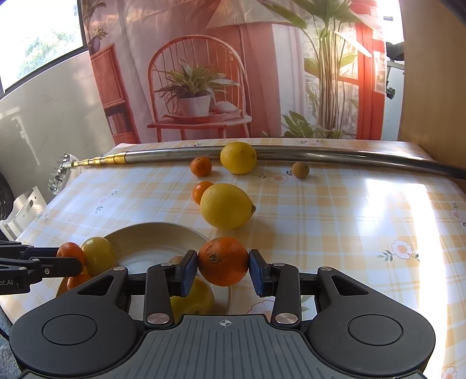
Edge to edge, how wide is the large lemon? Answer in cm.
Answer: I'd put it at 6.1 cm.
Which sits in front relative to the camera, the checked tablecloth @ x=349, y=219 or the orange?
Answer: That's the orange.
